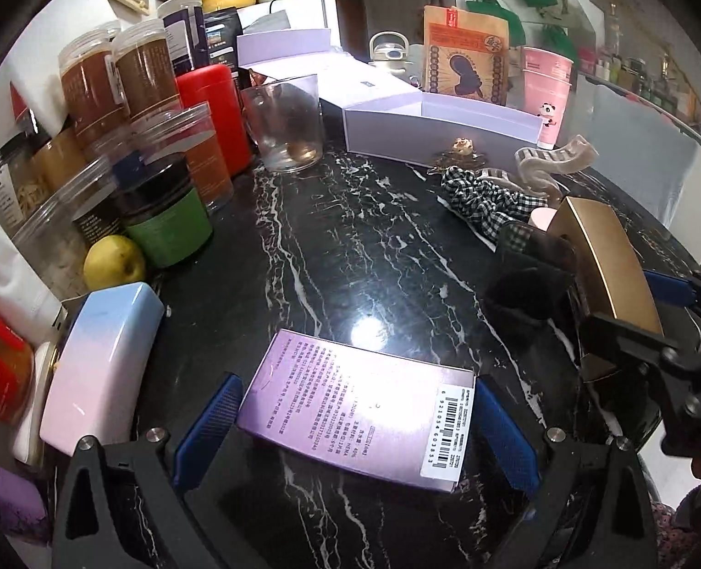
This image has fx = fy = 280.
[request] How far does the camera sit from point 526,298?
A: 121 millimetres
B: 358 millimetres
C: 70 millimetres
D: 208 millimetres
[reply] A
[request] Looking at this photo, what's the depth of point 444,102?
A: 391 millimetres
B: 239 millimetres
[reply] A
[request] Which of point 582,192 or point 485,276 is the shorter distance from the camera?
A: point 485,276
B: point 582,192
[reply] A
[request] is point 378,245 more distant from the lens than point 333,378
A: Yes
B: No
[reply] A
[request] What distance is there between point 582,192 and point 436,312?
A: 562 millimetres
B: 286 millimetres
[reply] B
